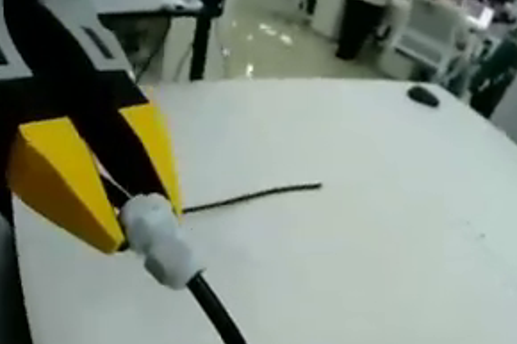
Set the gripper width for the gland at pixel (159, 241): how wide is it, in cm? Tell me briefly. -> To fit around the gland at pixel (159, 241), the fingers should spread 1.7 cm.
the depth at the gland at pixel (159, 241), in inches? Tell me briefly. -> The range from the camera to the gland at pixel (159, 241) is 4.6 in.
